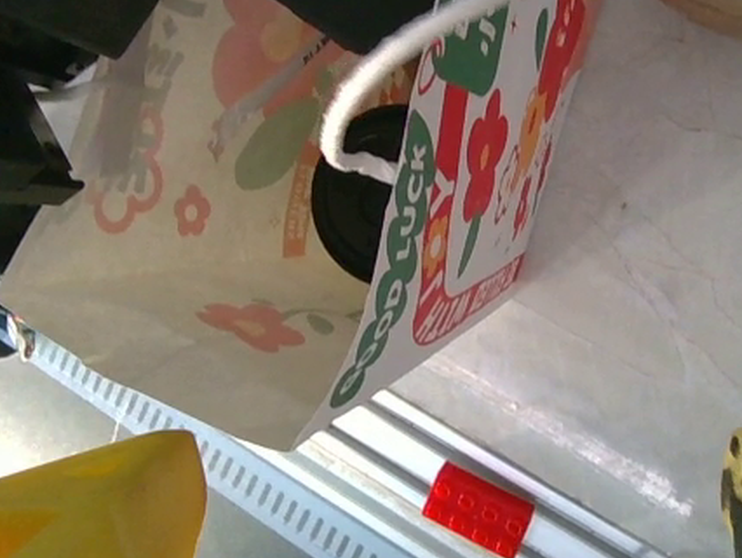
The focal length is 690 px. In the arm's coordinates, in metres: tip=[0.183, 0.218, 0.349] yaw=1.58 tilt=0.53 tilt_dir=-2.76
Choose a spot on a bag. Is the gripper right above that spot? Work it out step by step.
Bag: at (495, 117)
Spot straight below the gripper: (572, 278)
Offset right in the picture ≈ -0.017 m
Offset up in the picture ≈ 0.072 m
Picture right, in the arm's axes = (cos(yaw), sin(yaw)) = (cos(1.58), sin(1.58)) = (-0.009, 1.000)
Picture up, in the arm's axes = (-sin(yaw), cos(yaw)) = (-1.000, -0.009)
Move = offset right · picture right + offset up · picture up = -0.017 · (-0.009, 1.000) + 0.072 · (-1.000, -0.009) = (-0.072, -0.018) m
Target = tip + move = (0.183, 0.218) + (-0.072, -0.018) = (0.111, 0.200) m
Distance to move = √((-0.072)² + (-0.018)²) = 0.074 m
Lined up (within 0.02 m)? 0.074 ≥ 0.02, so no
